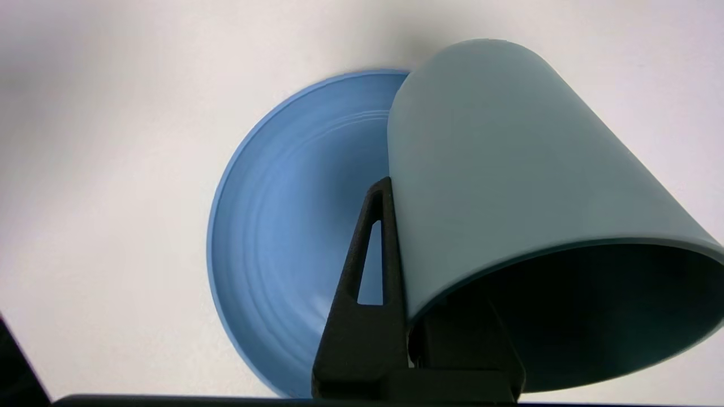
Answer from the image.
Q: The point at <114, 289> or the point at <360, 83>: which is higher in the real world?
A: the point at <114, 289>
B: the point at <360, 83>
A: B
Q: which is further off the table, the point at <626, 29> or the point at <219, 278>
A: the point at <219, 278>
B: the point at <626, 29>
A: A
